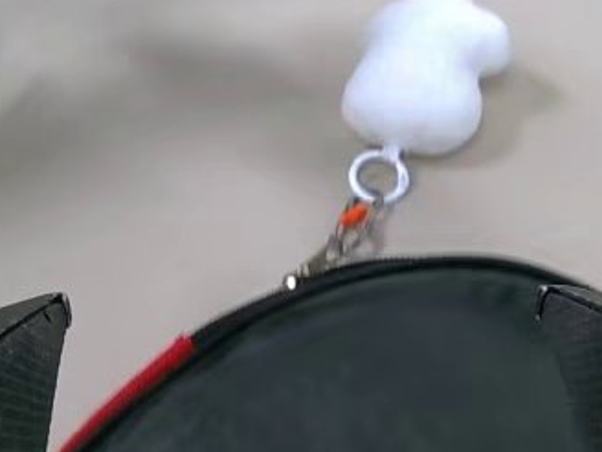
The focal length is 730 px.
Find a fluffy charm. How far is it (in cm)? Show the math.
Pixel: (413, 94)
Endpoints: (367, 43), (482, 97)
Size in the image = √((482 − 367)² + (97 − 43)²) = 127 px
Actual size ≈ 5.0 cm
Depth = focal length × actual size ÷ size in the image = 730 × 5.0 ÷ 127 = 28.7 cm
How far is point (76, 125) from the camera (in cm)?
32.0
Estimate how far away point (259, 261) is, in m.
0.252
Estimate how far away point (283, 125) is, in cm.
29.6
